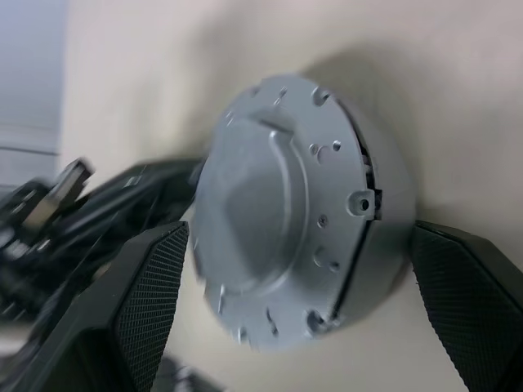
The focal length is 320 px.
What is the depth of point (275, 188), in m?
0.093
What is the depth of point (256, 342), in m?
0.099
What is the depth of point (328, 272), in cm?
8.2
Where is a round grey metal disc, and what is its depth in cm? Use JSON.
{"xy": [286, 200], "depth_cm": 9.0}
